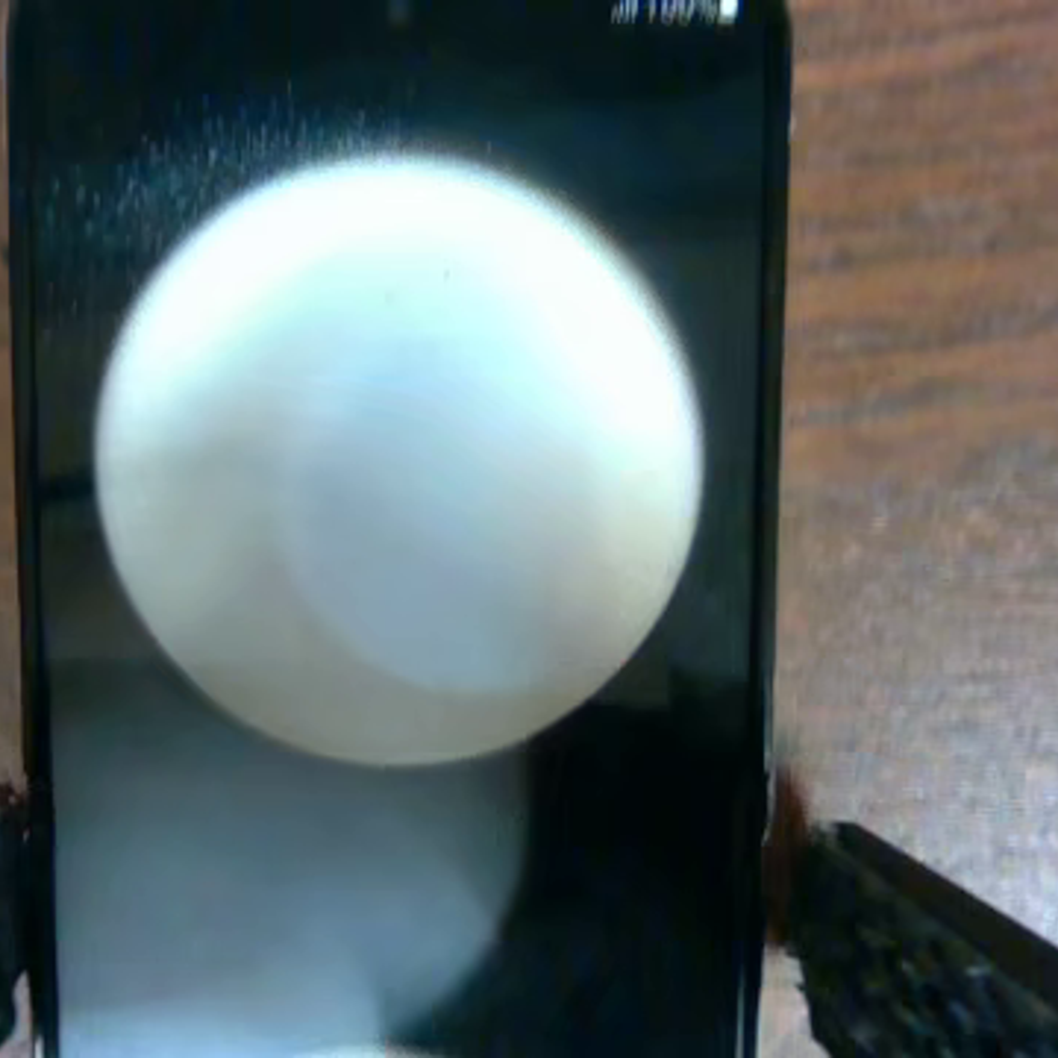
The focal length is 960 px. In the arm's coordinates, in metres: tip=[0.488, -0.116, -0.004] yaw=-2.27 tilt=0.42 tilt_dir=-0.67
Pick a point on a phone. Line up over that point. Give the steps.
Phone: pixel (324, 891)
Going straight down, the gripper lands at: (424, 863)
Gap right in the image ≈ -0.010 m
Gap up in the image ≈ -0.003 m
Image right, in the arm's axes = (cos(yaw), sin(yaw)) = (cos(-2.27), sin(-2.27)) = (-0.644, -0.765)
Image up, in the arm's axes = (-sin(yaw), cos(yaw)) = (0.765, -0.644)
Move = gap right × image right + gap up × image up = -0.010 × (-0.644, -0.765) + (-0.003) × (0.765, -0.644) = (0.004, 0.010) m
New position = tip + move = (0.488, -0.116) + (0.004, 0.010) = (0.492, -0.106) m
Distance to move = √(0.004² + 0.010²) = 0.011 m
Lined up before moving (within 0.02 m)? 0.011 < 0.02, so yes
